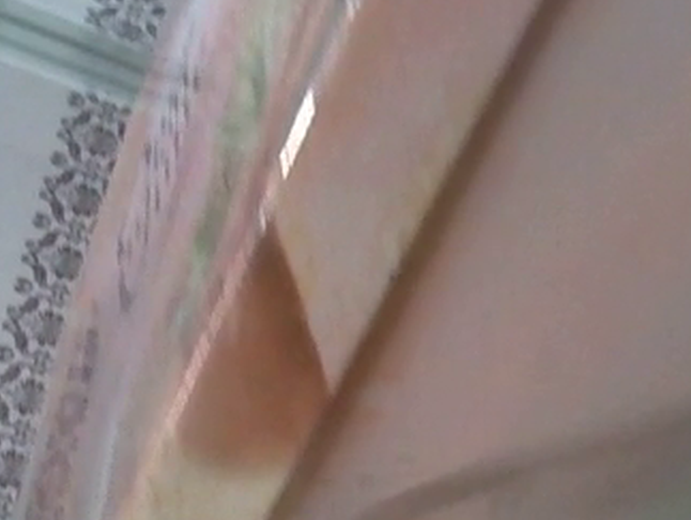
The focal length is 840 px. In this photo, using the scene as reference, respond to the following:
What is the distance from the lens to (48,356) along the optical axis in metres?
0.703

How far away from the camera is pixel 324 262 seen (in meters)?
0.075

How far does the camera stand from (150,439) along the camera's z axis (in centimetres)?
8.9

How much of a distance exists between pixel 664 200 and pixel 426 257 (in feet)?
0.079

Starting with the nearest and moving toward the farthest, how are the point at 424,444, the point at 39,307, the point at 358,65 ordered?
the point at 358,65
the point at 424,444
the point at 39,307

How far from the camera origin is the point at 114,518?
97 mm

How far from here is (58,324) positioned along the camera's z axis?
71.6 centimetres

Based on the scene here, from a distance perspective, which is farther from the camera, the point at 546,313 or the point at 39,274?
the point at 39,274

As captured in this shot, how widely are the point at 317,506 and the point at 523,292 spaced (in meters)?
0.034

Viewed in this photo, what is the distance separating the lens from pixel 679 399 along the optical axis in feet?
0.315

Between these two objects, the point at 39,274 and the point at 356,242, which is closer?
the point at 356,242

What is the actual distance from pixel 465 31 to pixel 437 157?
0.034 feet

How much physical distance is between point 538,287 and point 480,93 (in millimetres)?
22

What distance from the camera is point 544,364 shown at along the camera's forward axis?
88 millimetres

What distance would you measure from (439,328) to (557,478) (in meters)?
0.031

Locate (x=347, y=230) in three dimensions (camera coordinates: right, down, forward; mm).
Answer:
(0, -2, 74)

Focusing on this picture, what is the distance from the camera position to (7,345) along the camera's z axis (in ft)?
2.273

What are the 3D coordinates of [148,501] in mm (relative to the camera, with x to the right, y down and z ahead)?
(-21, 26, 89)

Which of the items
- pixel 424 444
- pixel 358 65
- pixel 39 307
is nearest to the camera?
pixel 358 65

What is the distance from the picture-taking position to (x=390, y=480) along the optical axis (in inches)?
3.68

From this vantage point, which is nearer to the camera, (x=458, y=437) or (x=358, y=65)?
(x=358, y=65)

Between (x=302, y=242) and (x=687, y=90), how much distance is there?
0.037 m

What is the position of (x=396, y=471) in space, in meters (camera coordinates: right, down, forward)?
(0.006, 0.024, 0.093)
